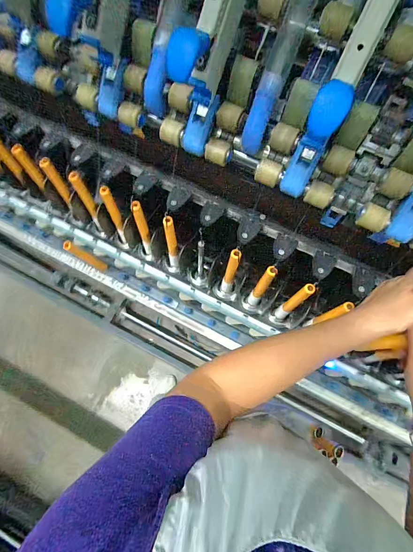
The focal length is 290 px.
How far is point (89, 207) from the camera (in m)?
0.63
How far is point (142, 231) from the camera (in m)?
0.61
